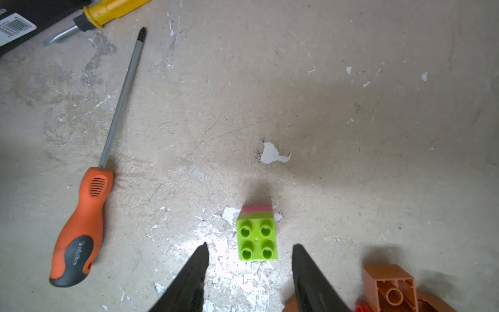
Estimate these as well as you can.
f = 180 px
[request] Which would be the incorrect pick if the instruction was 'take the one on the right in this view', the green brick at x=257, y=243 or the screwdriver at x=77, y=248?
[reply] the screwdriver
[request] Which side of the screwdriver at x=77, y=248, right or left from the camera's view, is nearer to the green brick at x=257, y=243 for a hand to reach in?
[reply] right
